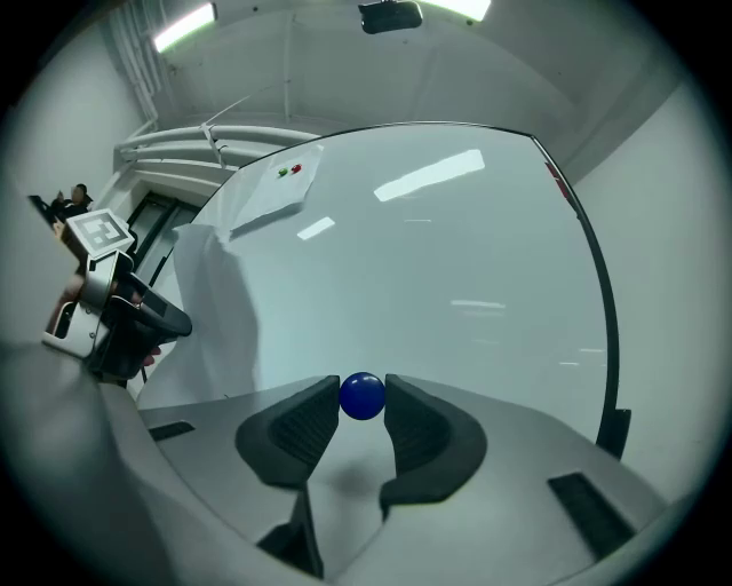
**Tell me the distance between the camera and point (491, 192). (Unit: centimetres)**
19 centimeters

**i need the depth for point (389, 259)
(Unit: centimetres)**
18 centimeters

**How far away from the viewer does point (231, 219) sit in centimetres?**
35 centimeters

**Point (460, 335) to point (231, 219), how far in centimetres?**
52 centimeters

**quick q: point (447, 272) farther from cam than point (462, 325)? Return a boolean.**
true

**Given 20 centimeters, is point (307, 367) nearer the camera than that? Return a boolean.**
true

